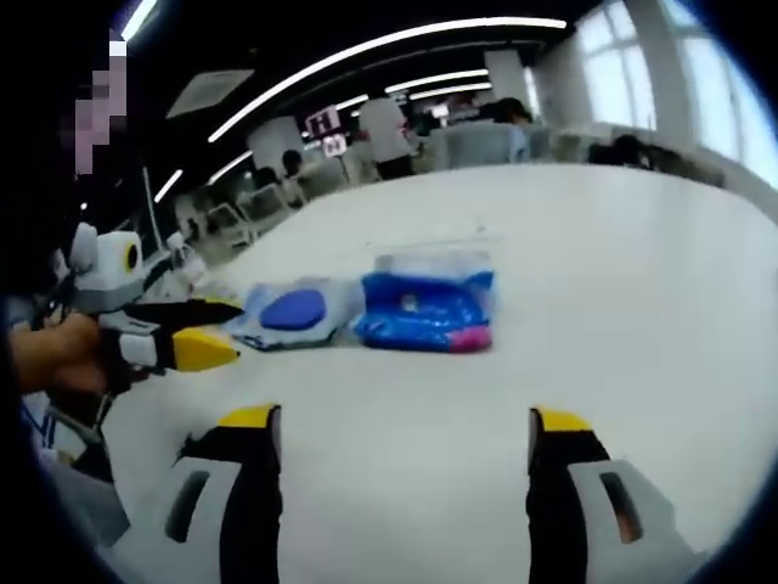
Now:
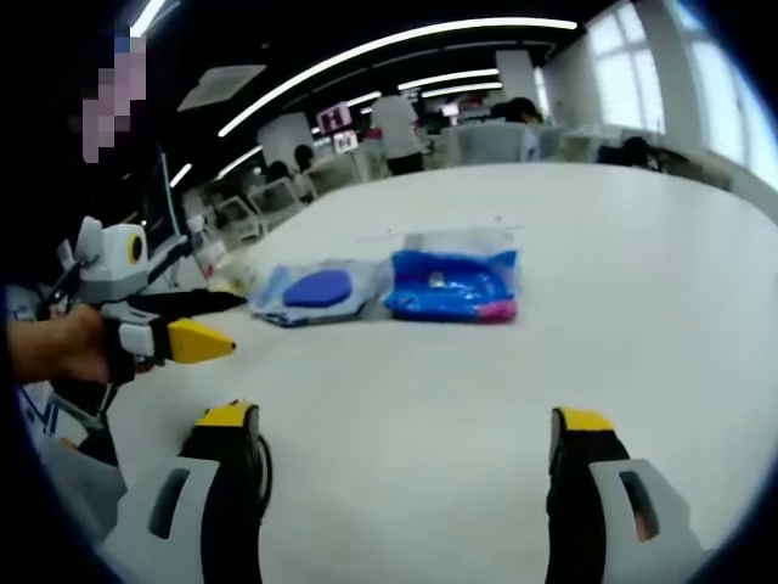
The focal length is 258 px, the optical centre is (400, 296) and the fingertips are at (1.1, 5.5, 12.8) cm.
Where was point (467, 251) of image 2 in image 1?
[441, 273]
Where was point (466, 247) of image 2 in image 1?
[440, 268]
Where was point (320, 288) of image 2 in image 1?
[294, 311]
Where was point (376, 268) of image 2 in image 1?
[350, 288]
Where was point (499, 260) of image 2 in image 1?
[474, 282]
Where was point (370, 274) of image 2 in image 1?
[344, 295]
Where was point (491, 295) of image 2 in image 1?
[466, 319]
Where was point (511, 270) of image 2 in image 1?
[487, 292]
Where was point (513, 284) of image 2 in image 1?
[489, 307]
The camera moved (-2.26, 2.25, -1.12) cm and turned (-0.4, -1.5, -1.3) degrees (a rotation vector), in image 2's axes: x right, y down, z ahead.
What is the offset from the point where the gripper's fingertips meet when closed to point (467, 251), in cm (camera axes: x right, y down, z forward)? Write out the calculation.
Match in image 1: (441, 273)
Lens distortion: small
Corrected for the turn = (441, 273) rotated by (0.4, 1.5, 1.3) degrees = (449, 272)
Shift in y = 272 - 251 = 21 px
Pixels from centre = 272 - 296 = -24 px
Depth = (focal length * move down - pixels from centre * move ahead) / shift = (258 * 2.25 - (-24) * (-1.12)) / 21 = (580.5 - 26.88) / 21 = 553.62 / 21 = 26.4 cm
Right of the camera ~ 7.0 cm
Down from the camera ~ -4.7 cm
From the fingertips = (right, down, depth) - fingertips = (7.0, -4.7, 26.4) - (1.1, 5.5, 12.8) = (5.9, -10.2, 13.6) cm
Would the fingertips close on that exact spot? no
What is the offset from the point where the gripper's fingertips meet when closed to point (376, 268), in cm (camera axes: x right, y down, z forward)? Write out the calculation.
Match in image 1: (350, 288)
Lens distortion: small
Corrected for the turn = (350, 288) rotated by (0.4, 1.5, 1.3) degrees = (357, 285)
Shift in x = 357 - 376 = -19 px
Pixels from centre = 357 - 400 = -43 px
Depth = (focal length * move right - pixels from centre * move ahead) / shift = (258 * (-2.26) - (-43) * (-1.12)) / (-19) = (-583.08 - 48.16) / (-19) = -631.24 / (-19) = 33.2 cm
Right of the camera = (x - centre x) * depth / focal length = (376 - 400) * 33.2 / 258 = -3.1 cm
Down from the camera = (y - centre y) * depth / focal length = (268 - 296) * 33.2 / 258 = -3.6 cm
From the fingertips = (right, down, depth) - fingertips = (-3.1, -3.6, 33.2) - (1.1, 5.5, 12.8) = (-4.2, -9.1, 20.4) cm
Would the fingertips close on that exact spot? no
